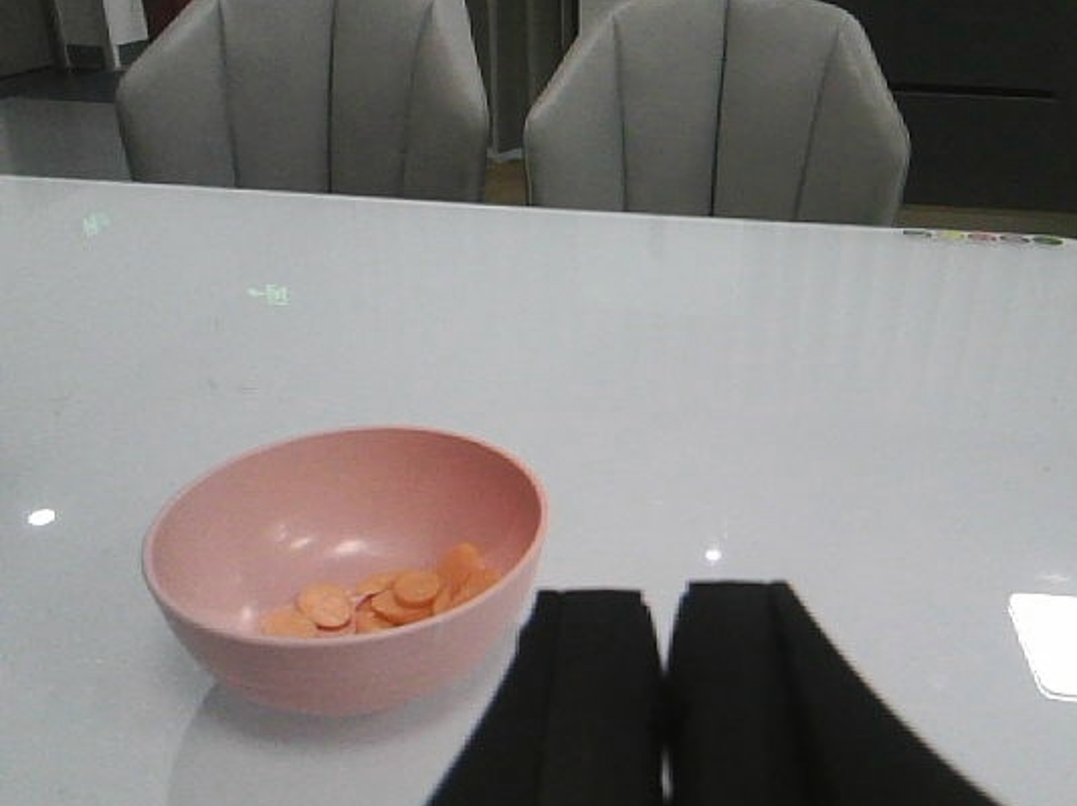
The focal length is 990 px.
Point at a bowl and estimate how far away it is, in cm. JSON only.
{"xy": [334, 508], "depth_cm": 40.9}
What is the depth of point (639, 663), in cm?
9.9
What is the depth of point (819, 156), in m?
1.277
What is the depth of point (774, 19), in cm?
129.9
